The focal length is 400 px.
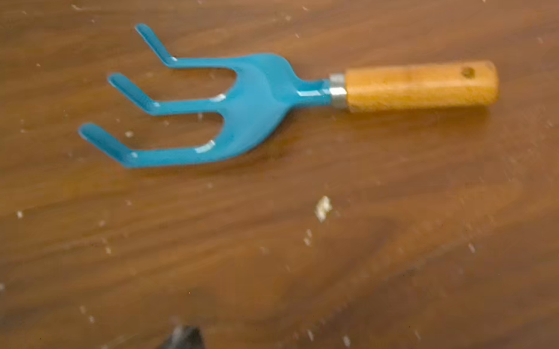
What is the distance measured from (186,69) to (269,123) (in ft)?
0.27

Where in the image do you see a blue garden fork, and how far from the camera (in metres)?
(242,98), 0.225 metres

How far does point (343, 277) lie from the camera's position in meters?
0.18

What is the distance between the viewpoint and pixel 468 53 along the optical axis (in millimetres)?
229

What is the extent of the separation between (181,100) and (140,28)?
0.153ft

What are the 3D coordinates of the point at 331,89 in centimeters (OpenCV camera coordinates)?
(2.9, -4.2, 21.2)

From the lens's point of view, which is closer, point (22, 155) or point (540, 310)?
point (540, 310)

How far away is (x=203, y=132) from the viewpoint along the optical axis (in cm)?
23.4

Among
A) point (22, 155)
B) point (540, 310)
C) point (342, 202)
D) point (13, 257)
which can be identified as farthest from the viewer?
point (22, 155)

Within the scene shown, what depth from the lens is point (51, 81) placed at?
0.28 meters

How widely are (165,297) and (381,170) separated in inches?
4.23

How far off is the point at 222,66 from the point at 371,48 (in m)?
0.09

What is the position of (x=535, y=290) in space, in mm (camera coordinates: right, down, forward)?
(107, 47, 156)

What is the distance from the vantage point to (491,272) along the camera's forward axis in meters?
0.16

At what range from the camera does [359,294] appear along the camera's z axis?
17.2 centimetres

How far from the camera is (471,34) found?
0.24m

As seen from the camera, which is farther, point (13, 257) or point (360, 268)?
point (13, 257)

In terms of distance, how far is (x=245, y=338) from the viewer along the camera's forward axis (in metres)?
0.17
